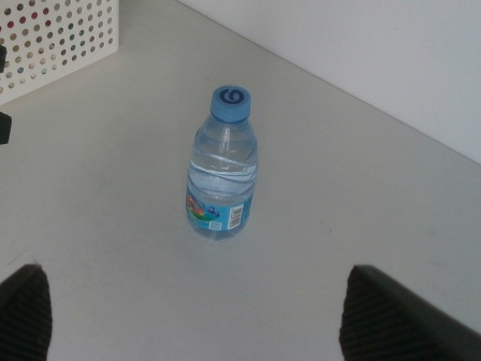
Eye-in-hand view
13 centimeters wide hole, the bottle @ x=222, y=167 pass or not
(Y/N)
Y
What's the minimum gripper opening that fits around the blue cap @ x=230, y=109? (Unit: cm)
2.9 centimeters
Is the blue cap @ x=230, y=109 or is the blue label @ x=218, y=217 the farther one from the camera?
the blue label
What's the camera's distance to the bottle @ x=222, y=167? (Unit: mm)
408 millimeters
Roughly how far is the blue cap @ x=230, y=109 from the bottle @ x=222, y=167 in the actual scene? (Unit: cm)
5.6 centimeters
